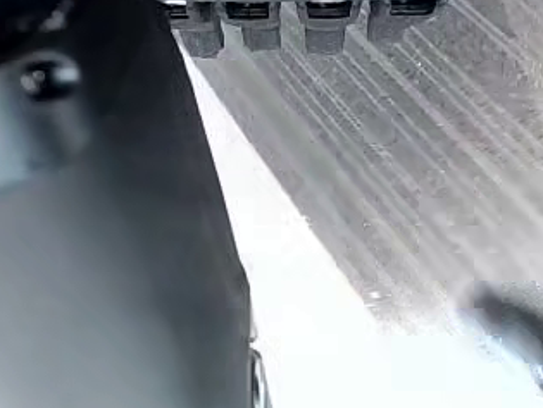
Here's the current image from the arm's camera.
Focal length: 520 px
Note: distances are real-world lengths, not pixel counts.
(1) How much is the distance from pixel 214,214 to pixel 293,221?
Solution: 0.794 m
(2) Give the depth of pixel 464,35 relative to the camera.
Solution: 0.603 m
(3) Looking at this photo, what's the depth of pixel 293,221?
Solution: 0.862 m
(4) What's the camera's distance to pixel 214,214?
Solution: 0.070 m
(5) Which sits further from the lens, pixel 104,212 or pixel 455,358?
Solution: pixel 455,358
